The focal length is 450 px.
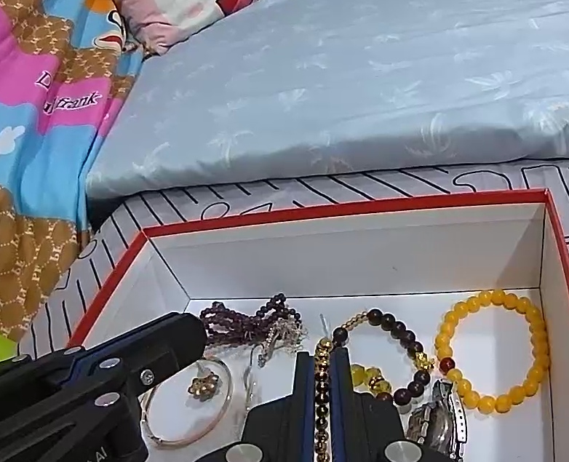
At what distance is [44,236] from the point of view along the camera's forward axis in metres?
0.45

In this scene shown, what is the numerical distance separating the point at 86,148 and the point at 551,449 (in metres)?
0.52

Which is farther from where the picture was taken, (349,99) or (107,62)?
(107,62)

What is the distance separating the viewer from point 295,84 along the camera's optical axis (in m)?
0.45

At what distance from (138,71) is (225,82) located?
309 millimetres

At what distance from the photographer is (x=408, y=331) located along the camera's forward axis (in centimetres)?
21.7

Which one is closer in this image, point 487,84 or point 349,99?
point 487,84

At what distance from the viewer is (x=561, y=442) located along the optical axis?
13.7 cm

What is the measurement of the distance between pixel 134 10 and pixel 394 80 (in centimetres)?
65.7

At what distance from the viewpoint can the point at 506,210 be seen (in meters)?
0.19

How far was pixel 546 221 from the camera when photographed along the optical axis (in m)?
0.18

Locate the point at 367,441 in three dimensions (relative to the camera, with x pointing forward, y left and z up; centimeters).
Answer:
(8.0, -1.6, -4.1)

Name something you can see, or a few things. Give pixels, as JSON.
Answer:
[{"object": "yellow bracelet", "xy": [495, 356]}, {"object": "dark bead bracelet", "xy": [400, 348]}]

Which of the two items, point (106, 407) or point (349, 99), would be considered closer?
point (106, 407)

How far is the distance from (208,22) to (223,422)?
2.816 feet

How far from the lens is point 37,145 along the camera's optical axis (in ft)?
1.66

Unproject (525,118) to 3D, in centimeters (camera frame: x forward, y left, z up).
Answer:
(28.0, -16.8, 8.2)

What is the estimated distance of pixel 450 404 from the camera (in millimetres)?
174
